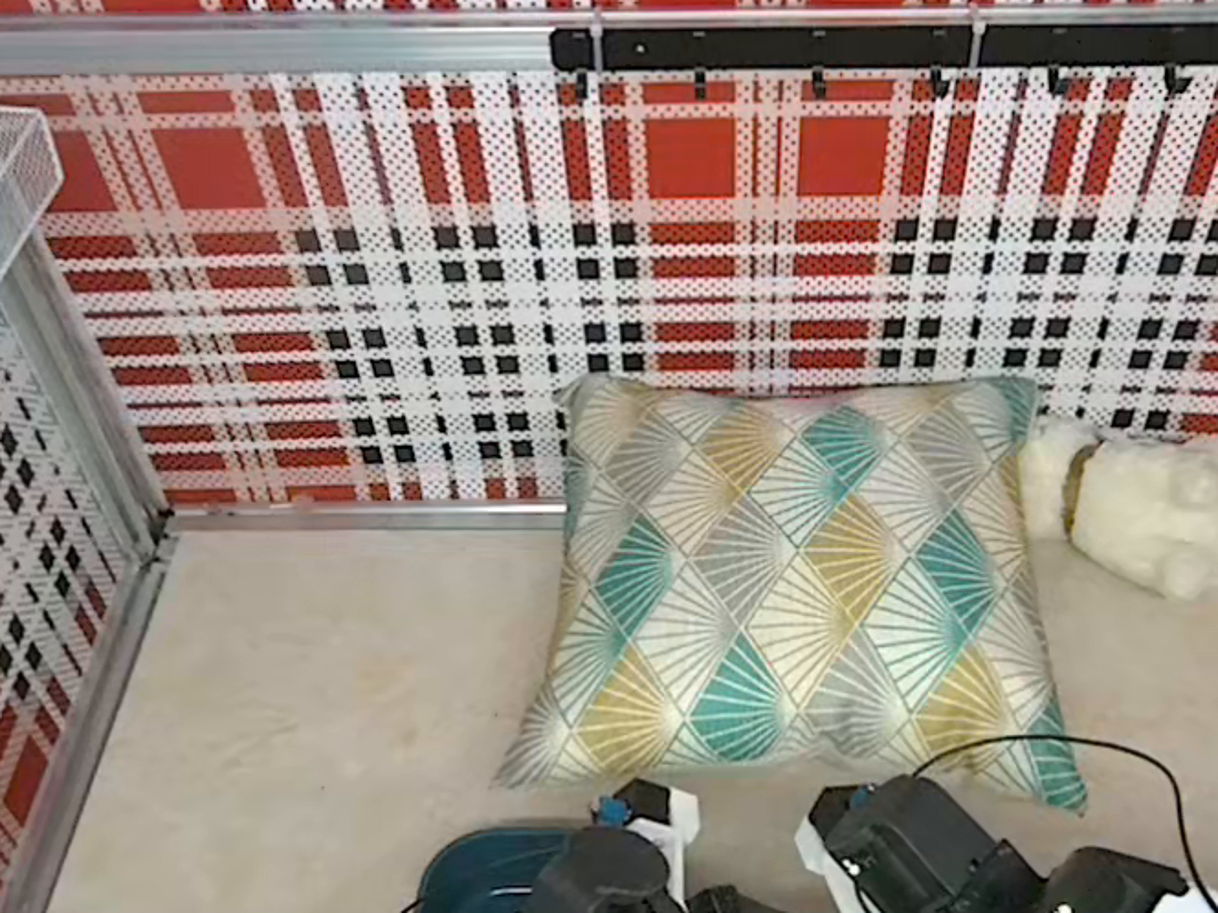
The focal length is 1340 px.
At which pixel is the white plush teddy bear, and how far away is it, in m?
(1140, 519), 1.125 m
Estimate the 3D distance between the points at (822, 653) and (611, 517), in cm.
22.7
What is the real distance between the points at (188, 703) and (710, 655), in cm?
46.5
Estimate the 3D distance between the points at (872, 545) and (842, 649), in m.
0.09
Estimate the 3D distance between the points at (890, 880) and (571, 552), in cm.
50.5
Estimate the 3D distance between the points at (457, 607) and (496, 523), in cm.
15.1
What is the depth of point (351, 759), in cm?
107.3
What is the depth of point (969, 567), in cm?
99.3
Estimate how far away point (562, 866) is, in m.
0.66
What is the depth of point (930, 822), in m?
0.64
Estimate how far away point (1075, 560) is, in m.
1.18
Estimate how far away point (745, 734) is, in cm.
94.8
